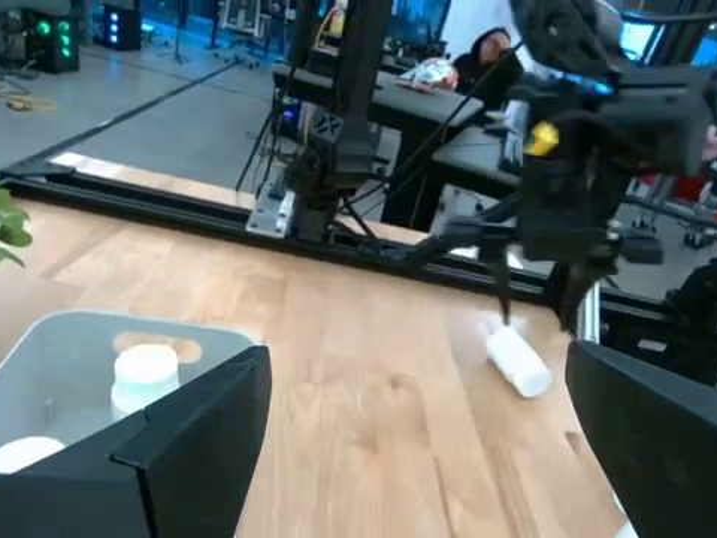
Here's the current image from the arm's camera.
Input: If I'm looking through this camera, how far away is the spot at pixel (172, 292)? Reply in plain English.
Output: It's roughly 19.6 in from the lens.
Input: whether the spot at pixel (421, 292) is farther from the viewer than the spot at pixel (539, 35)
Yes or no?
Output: Yes
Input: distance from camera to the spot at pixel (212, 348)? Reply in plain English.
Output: The camera is 13.3 in from the spot at pixel (212, 348).
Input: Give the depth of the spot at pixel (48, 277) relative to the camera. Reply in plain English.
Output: I'd estimate 18.4 in.
